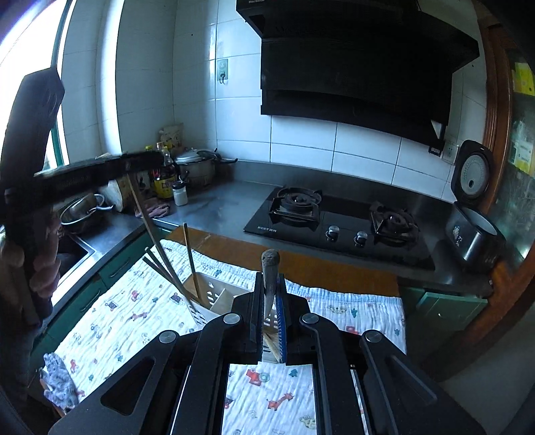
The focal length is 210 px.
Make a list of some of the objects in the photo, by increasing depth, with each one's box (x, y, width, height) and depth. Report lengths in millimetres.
- white plastic basket: [184, 272, 94, 90], 383 mm
- black gas stove: [244, 187, 191, 83], 806 mm
- gray cloth: [135, 198, 35, 20], 842 mm
- metal cooking pot: [174, 148, 63, 39], 990 mm

